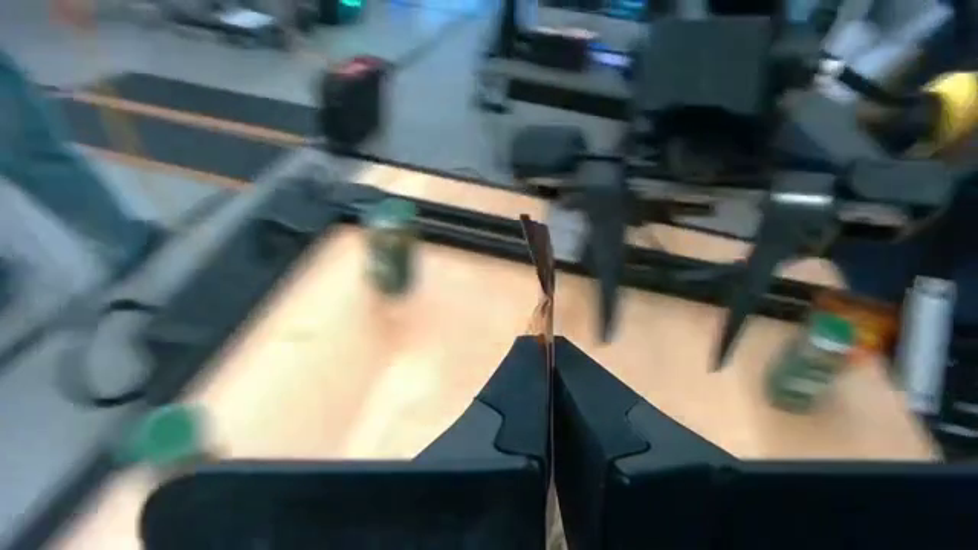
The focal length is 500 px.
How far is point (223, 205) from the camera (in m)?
2.093
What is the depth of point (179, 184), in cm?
218.0
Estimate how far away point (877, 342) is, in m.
0.498
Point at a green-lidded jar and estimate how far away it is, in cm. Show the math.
Pixel: (813, 359)
Endpoints: (776, 405), (847, 319)
Size in the image = √((847 − 776)² + (405 − 319)²) = 112 px
Real size ≈ 11.4 cm
Distance from the camera = focal length × real size ÷ size in the image = 500 × 11.4 ÷ 112 = 50.9 cm
